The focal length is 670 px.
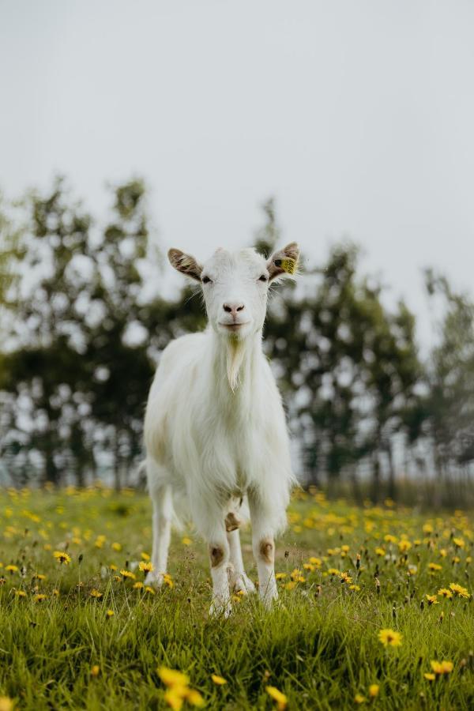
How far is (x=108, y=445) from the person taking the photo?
19.8 metres

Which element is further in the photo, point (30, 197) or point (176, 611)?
point (30, 197)

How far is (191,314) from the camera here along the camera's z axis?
68.1 feet

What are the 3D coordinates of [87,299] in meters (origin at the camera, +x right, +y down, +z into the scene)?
(-4.75, -1.77, 21.16)

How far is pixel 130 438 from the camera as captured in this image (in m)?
19.8

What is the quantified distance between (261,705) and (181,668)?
0.45 m

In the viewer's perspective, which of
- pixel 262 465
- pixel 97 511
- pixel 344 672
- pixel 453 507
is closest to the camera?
pixel 344 672

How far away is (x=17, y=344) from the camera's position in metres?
21.1

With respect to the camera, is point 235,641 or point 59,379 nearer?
point 235,641

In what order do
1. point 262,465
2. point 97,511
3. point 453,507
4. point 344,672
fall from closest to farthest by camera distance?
point 344,672 → point 262,465 → point 97,511 → point 453,507

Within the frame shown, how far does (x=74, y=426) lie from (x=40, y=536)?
505 inches

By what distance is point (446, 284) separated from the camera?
20.6m

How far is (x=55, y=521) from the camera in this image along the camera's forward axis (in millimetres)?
10016

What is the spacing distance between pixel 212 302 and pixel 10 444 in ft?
52.6

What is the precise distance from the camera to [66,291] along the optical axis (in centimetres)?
2119

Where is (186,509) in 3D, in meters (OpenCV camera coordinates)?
(-0.46, 1.41, 6.09)

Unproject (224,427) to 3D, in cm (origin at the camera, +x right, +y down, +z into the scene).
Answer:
(-8, 50, 459)

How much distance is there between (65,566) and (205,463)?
1752 mm

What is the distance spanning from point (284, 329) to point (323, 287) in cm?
204

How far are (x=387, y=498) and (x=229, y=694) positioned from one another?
1765cm

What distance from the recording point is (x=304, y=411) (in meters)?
20.3

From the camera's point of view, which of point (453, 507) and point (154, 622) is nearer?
point (154, 622)

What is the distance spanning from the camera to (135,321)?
20984 millimetres
